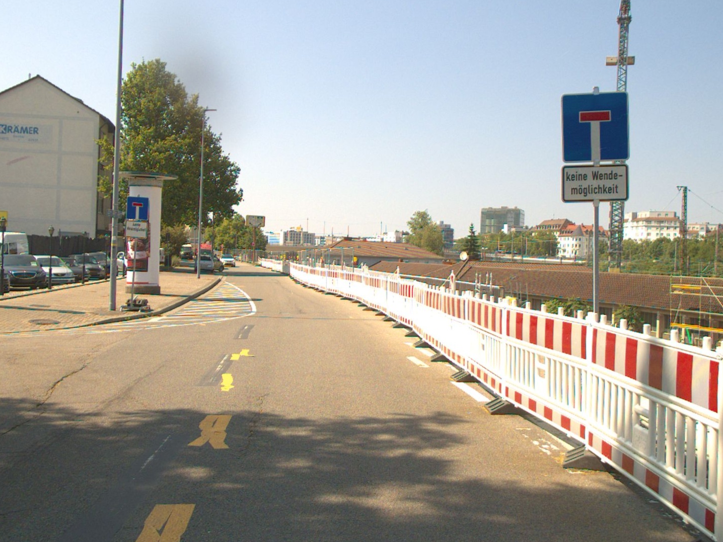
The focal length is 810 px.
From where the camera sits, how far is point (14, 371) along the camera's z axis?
1068 centimetres

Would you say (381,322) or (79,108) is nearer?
(381,322)

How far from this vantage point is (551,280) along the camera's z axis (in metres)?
71.8

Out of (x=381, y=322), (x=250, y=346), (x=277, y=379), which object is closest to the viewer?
(x=277, y=379)

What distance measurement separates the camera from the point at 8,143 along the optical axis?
6676 cm

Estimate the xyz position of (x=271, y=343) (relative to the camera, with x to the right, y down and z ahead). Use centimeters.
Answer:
(-165, 127, 1484)

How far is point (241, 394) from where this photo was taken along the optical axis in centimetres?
918

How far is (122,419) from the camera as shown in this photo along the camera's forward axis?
25.4ft

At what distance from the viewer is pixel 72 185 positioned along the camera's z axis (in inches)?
2666

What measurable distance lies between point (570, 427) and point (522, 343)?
48.8 inches

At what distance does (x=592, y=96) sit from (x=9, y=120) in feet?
223

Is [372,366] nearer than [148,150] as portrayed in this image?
Yes

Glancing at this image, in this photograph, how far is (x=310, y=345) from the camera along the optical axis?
47.6 ft

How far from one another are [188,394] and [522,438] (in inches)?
153

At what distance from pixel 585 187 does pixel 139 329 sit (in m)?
12.6

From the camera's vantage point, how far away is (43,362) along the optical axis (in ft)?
38.4

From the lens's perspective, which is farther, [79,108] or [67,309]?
[79,108]

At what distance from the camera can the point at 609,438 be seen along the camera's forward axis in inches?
234

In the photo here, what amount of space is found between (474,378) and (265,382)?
2.64 m

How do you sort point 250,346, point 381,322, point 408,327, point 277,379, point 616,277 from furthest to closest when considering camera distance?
point 616,277, point 381,322, point 408,327, point 250,346, point 277,379

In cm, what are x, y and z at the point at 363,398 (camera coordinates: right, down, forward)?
(2, 134, 901)

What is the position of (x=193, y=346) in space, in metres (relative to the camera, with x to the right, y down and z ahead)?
(-2.94, 1.26, 14.19)

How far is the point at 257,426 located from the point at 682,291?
48.5m
